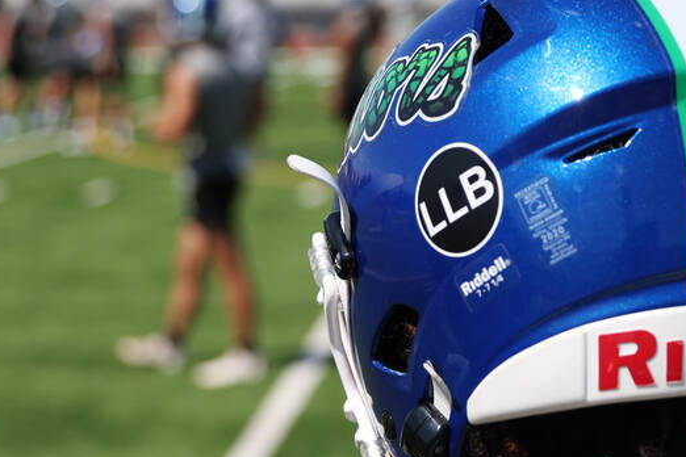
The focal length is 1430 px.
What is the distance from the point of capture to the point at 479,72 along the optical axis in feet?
4.99

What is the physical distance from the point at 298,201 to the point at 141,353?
20.6 feet

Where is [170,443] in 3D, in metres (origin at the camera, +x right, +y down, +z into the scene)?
(-0.80, 1.01, 6.88)

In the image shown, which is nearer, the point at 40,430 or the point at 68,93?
the point at 40,430

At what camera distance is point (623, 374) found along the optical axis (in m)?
1.38

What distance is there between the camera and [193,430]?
23.3 ft

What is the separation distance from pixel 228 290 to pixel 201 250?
0.26 meters

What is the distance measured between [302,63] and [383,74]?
39642mm

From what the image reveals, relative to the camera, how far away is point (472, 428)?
152cm

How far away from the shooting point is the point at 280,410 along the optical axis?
739 centimetres

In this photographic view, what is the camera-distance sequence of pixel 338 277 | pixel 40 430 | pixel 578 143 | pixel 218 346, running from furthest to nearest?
pixel 218 346
pixel 40 430
pixel 338 277
pixel 578 143

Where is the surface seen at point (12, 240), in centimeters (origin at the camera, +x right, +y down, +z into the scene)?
(-277, 10, 1255)

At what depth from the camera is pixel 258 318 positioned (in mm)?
9620

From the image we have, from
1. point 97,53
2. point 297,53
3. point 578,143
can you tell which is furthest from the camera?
point 297,53

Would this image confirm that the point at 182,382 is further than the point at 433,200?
Yes

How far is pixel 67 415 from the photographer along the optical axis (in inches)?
291

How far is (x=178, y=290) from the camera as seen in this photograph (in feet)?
26.3

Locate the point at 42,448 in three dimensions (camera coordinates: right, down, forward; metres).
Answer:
(-1.38, 1.02, 6.86)

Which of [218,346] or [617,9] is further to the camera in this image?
[218,346]

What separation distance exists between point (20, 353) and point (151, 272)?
97.3 inches

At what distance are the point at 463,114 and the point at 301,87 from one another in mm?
29845

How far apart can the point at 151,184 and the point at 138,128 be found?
17.5 ft

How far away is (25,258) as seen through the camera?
1175cm
